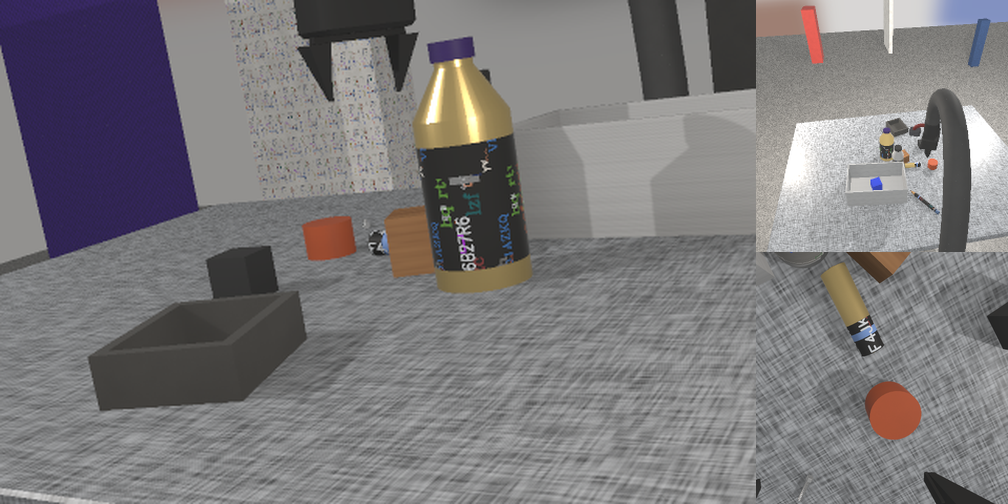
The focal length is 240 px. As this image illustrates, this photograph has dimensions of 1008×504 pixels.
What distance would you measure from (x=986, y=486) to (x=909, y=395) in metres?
0.154

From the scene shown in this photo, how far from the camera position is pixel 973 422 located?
0.816 feet

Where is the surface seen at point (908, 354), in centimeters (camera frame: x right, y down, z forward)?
(2.2, -2.1, 21.7)

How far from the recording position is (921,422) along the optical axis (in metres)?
0.237

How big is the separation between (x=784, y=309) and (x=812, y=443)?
123 millimetres

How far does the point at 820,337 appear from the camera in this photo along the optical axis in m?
0.198

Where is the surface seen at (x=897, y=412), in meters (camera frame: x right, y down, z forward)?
(0.012, 0.028, 0.197)

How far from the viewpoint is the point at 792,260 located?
15.6 cm

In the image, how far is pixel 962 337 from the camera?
0.735 feet

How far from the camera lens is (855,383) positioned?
0.702 feet

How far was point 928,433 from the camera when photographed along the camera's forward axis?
242 millimetres

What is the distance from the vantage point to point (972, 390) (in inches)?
9.42

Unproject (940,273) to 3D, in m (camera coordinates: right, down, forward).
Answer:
(0.047, -0.086, 0.206)

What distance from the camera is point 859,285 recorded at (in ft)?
0.637
